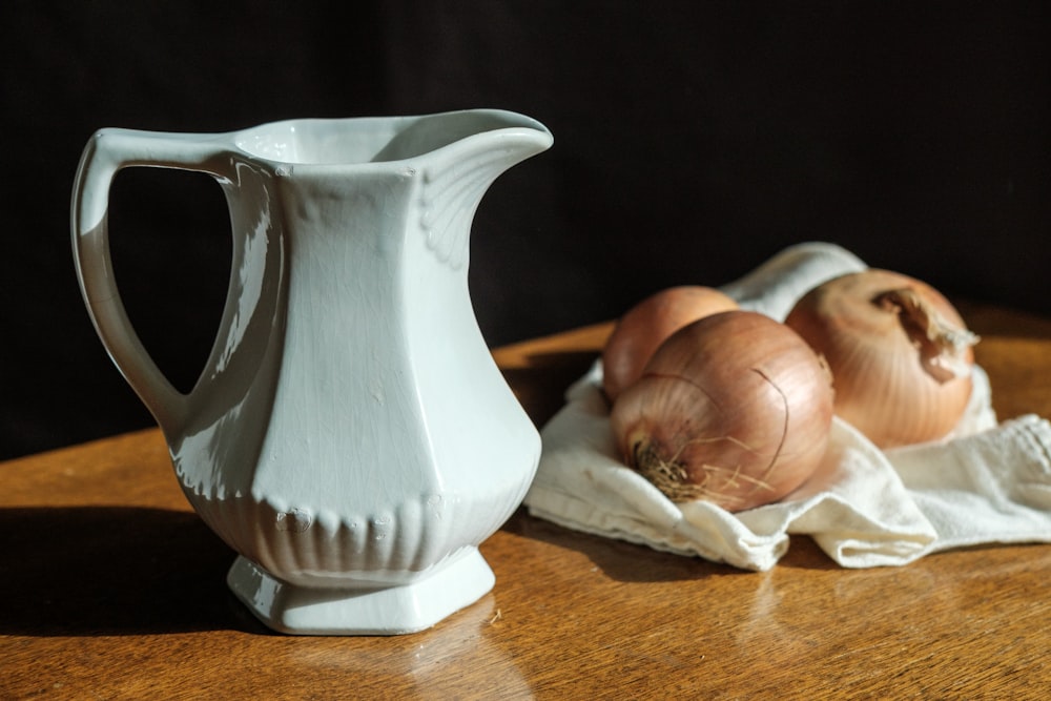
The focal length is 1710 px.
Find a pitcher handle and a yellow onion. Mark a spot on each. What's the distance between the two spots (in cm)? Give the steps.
Pitcher handle: pixel (100, 259), depth: about 63.8 cm
Yellow onion: pixel (727, 413), depth: about 73.6 cm
Offset across the image: about 25.3 cm
Depth offset = 73.6 - 63.8 = 9.8 cm
Straight-line distance = sqrt(offset across the image^2 + depth offset^2) = sqrt(25.3^2 + 9.8^2) = 27.1 cm
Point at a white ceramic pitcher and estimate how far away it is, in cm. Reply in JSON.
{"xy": [337, 363], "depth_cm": 62.2}
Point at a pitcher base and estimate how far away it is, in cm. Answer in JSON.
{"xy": [361, 602], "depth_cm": 66.0}
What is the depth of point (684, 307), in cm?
85.5
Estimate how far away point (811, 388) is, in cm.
75.3
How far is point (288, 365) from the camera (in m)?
0.622
